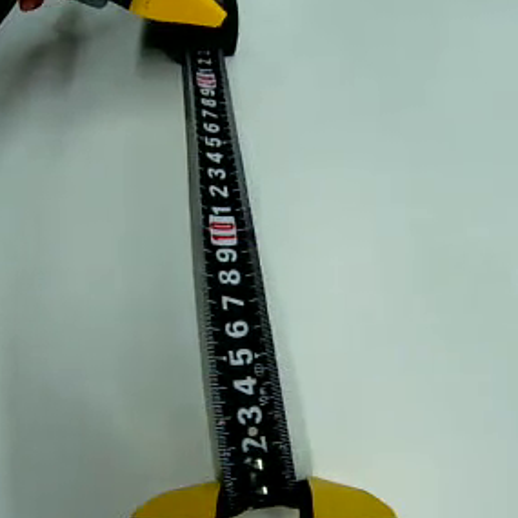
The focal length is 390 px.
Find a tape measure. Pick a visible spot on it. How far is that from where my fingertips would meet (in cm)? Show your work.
Where the fingertips would meet: pixel (276, 468), depth ≈ 12.5 cm
Tape measure: pixel (242, 378), depth ≈ 11.9 cm
Forward = object depth − fingertip depth = 11.9 − 12.5 = -0.6 cm
Right of the fingertips ≈ -1.1 cm
Down from the fingertips ≈ -3.4 cm
Distance = √(forward² + right² + down²) = √((-0.6)² + (-1.1)² + (-3.4)²) = 3.6 cm
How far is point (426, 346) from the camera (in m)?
0.14
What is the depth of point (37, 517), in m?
0.12
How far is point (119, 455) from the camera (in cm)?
13.0
